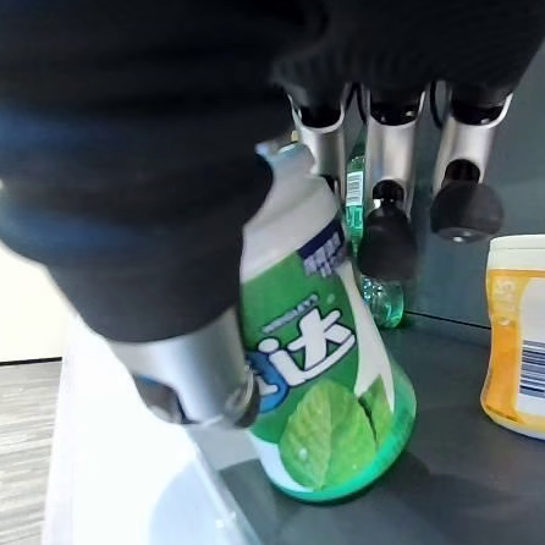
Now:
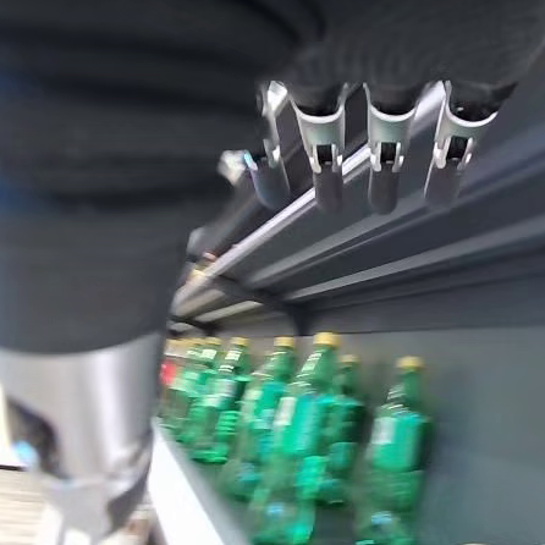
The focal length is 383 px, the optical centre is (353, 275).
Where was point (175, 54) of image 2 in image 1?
on the gripper
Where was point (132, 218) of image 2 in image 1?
on the gripper
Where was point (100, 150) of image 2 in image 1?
on the gripper
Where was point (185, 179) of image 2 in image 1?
on the gripper
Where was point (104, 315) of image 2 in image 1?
on the gripper
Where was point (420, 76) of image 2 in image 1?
on the gripper
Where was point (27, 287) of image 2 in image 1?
on the gripper
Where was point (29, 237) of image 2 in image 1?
on the gripper
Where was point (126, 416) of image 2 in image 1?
on the gripper
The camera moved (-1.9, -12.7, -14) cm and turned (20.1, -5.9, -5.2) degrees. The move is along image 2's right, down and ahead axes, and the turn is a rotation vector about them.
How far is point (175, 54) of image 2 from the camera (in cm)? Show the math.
Match in image 1: it moves with the camera, so can't triangulate
Depth ~ 5.0 cm
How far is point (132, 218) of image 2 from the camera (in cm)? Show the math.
Match in image 1: it moves with the camera, so can't triangulate
Depth ~ 6.1 cm
